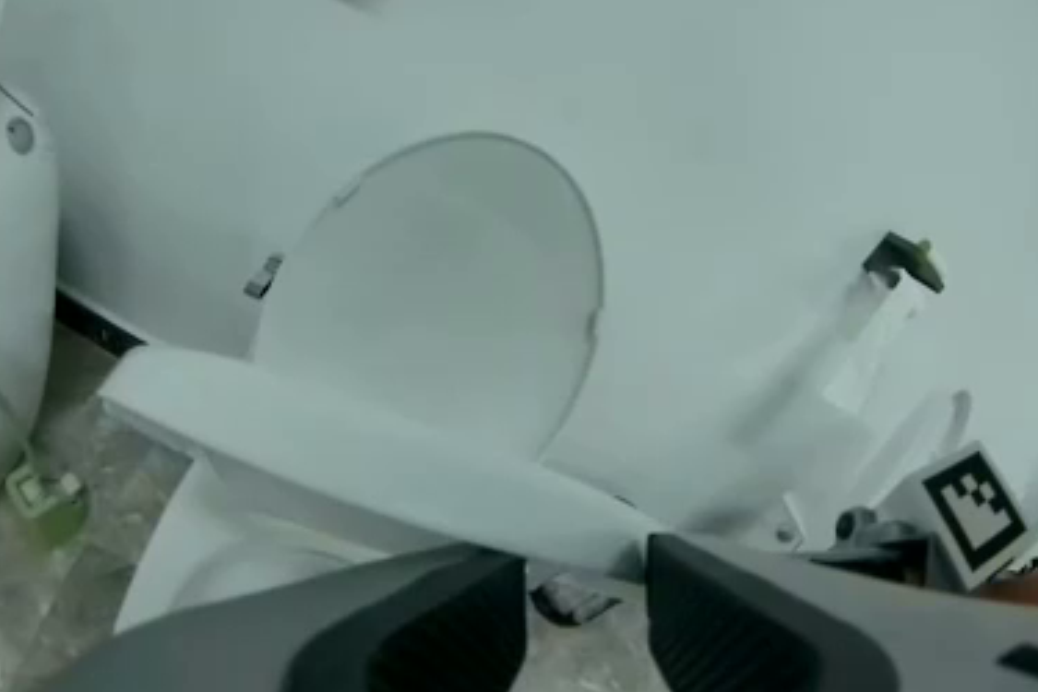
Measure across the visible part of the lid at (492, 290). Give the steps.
Physical size ~ 30.5 cm
Edge pixels: (315, 225), (592, 328)
Size in pixels = sqrt((592 - 315)**2 + (328 - 225)**2) = 296 px
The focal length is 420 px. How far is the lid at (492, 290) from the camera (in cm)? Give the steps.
Depth = focal length * physical size / size in pixels = 420 * 30.5 / 296 = 43.3 cm
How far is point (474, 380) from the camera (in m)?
0.451
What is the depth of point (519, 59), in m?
0.544
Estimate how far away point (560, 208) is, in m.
0.416
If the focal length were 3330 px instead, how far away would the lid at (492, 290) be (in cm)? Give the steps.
Depth = focal length * physical size / size in pixels = 3330 * 30.5 / 296 = 343.1 cm
